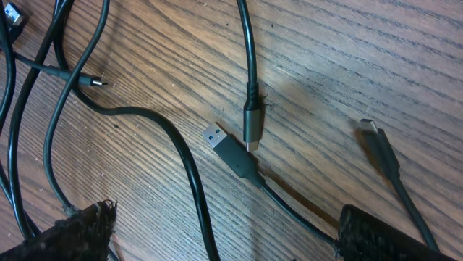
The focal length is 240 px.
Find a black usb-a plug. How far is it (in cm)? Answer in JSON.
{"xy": [232, 152], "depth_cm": 14.6}
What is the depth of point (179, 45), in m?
0.16
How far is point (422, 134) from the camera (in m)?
0.13
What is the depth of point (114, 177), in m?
0.18
